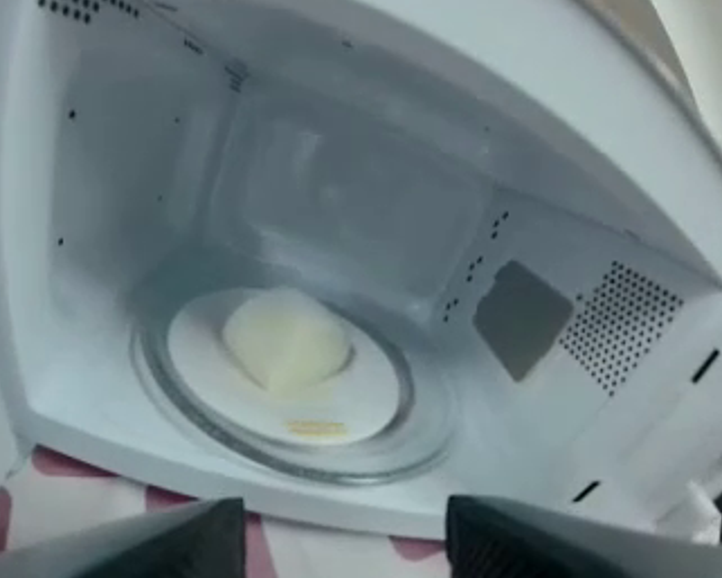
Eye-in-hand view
**Question:** What's the z-distance of pixel (437, 286) from the camera (inches)?
**Answer:** approximately 16.0 in

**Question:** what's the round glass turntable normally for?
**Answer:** rotating food while it heats

**Question:** Which one's further back, the white dish at (217, 381) or pixel (417, 262)?
**Answer:** pixel (417, 262)

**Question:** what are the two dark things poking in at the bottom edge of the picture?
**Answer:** the gripper's fingers

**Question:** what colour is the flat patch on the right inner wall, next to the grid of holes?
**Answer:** The patch is grey.

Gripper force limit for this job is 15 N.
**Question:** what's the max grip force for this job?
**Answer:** 15 N

